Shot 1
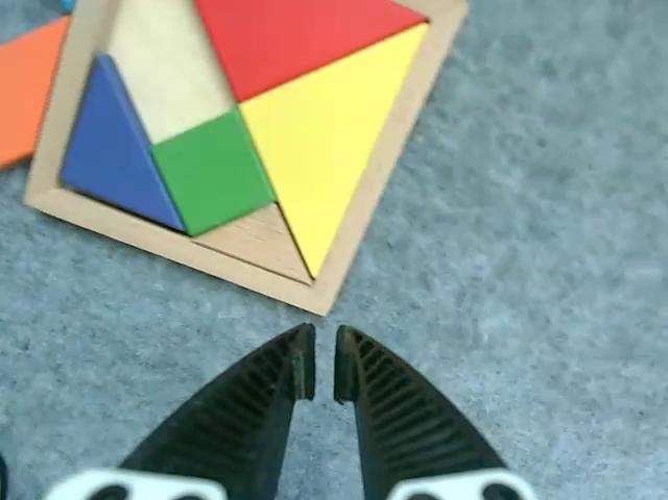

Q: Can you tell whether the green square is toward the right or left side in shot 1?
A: Left.
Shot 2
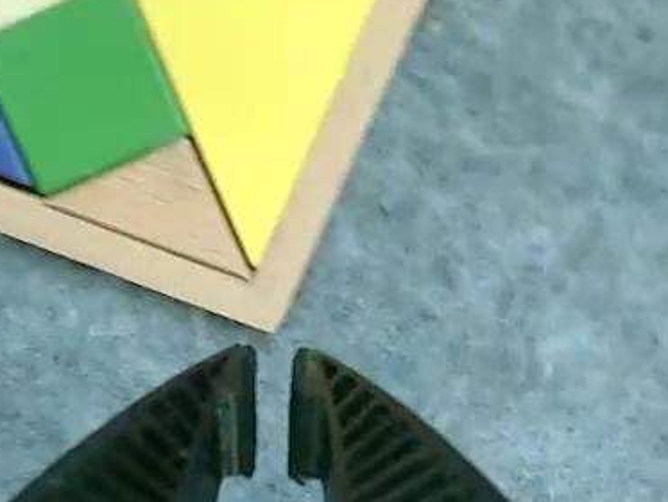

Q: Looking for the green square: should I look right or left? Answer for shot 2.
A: Left.
